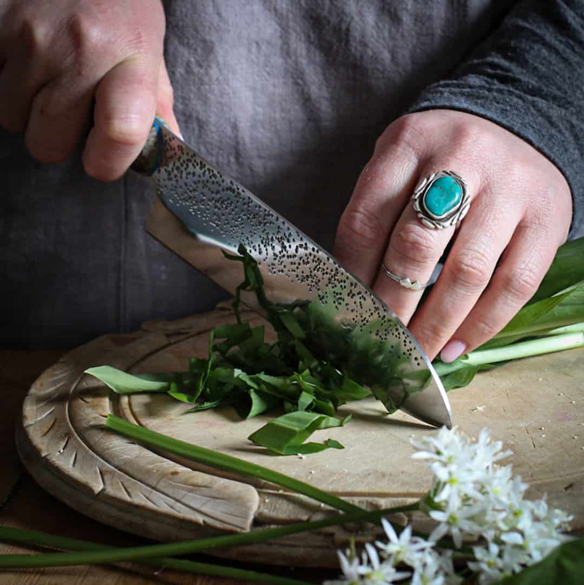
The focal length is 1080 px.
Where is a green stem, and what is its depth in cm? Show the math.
Position in the image: (224, 461)
Edges: (107, 421), (361, 509)
Span in pixels = sqrt((361 - 107)^2 + (509 - 421)^2) = 269 px
Actual span ≈ 11.6 cm
Depth = focal length * actual span / span in pixels = 1080 * 11.6 / 269 = 46.6 cm
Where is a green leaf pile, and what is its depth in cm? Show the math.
Position in the image: (258, 375)
Edges: (90, 368), (368, 391)
Span in pixels = sqrt((368 - 90)^2 + (391 - 368)^2) = 279 px
Actual span ≈ 13.9 cm
Depth = focal length * actual span / span in pixels = 1080 * 13.9 / 279 = 53.8 cm
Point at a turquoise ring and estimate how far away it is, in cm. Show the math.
Position in the image: (441, 199)
Edges: (425, 225), (458, 174)
Span in pixels = sqrt((458 - 425)^2 + (225 - 174)^2) = 61 px
Actual span ≈ 2.9 cm
Depth = focal length * actual span / span in pixels = 1080 * 2.9 / 61 = 51.3 cm
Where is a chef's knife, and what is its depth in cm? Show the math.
Position in the image: (286, 276)
Edges: (141, 152), (450, 411)
Span in pixels = sqrt((450 - 141)^2 + (411 - 152)^2) = 403 px
Actual span ≈ 20.0 cm
Depth = focal length * actual span / span in pixels = 1080 * 20.0 / 403 = 53.6 cm
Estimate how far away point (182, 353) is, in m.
0.608
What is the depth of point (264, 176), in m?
0.690
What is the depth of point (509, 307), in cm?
53.5
